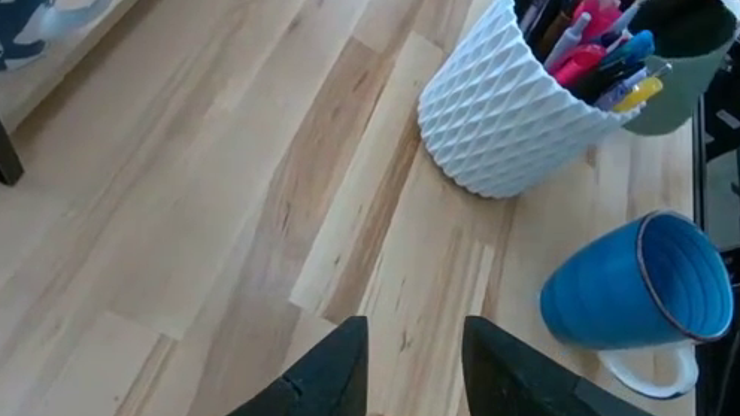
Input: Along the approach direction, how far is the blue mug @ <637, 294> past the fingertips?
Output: ~16.9 cm.
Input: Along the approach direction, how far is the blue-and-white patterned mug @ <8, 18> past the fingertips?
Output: ~12.1 cm.
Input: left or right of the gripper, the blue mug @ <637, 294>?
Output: Right.
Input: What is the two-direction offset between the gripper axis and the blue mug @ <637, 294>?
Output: 14.7 cm right, 6.7 cm down.
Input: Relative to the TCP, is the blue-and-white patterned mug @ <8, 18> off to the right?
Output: No.
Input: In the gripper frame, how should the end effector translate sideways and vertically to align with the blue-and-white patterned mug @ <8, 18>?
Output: 16.3 cm left, 8.0 cm up.
